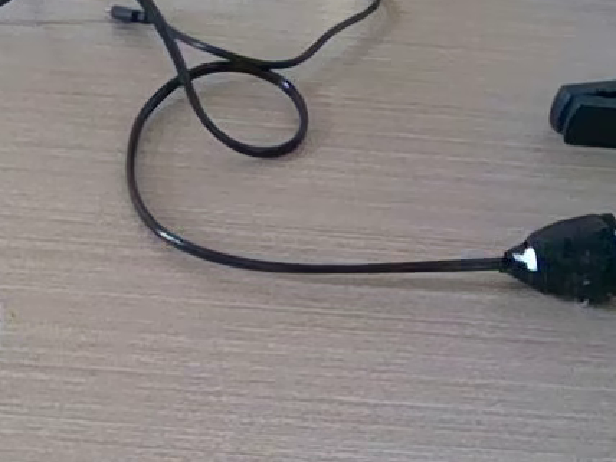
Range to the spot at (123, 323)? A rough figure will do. 31 cm
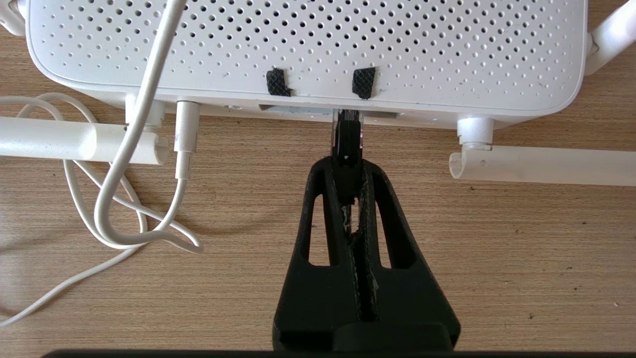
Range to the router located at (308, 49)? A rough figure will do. 12 cm
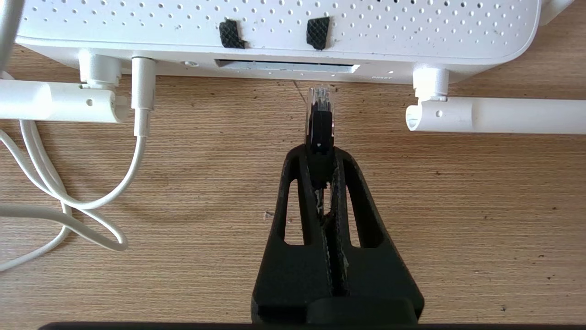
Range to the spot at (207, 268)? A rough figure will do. 15 cm
